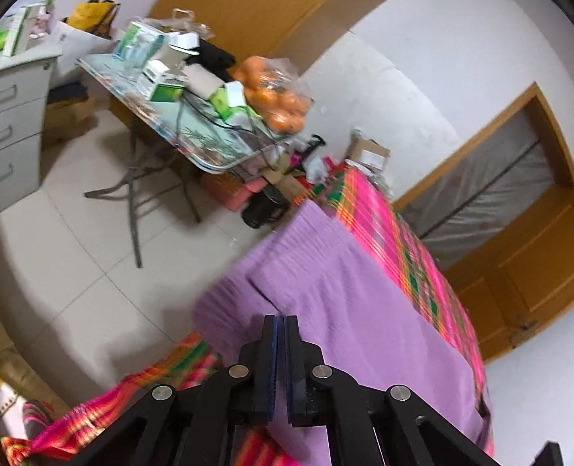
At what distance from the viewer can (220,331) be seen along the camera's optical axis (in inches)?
4.32

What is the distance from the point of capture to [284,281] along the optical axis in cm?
14.6

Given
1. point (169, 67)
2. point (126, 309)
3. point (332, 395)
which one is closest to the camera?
point (332, 395)

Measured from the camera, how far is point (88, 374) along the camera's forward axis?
0.44 metres

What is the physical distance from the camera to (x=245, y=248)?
3.987 ft

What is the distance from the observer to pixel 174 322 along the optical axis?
750 mm

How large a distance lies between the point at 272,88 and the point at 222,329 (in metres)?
0.77

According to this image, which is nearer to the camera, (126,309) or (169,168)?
(126,309)

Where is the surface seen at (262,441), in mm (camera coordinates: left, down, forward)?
(12, 101, 89)

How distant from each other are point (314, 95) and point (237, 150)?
1.07m

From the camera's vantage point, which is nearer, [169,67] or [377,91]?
[169,67]

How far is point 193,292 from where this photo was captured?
876 mm

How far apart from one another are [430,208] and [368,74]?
106.3cm

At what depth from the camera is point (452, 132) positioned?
1145 mm

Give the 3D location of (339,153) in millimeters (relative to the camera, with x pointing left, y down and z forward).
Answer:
(-319, -492, 1441)

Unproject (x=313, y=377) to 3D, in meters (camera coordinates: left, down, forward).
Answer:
(-0.008, 0.044, 0.066)

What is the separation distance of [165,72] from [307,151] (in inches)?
43.95

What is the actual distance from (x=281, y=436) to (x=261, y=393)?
5.9 cm

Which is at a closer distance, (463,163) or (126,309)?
(126,309)

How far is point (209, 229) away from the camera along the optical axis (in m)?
1.12

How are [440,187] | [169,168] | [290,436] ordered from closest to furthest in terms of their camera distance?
[290,436]
[169,168]
[440,187]

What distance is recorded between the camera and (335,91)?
128.4 centimetres

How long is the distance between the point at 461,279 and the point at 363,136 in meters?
1.26
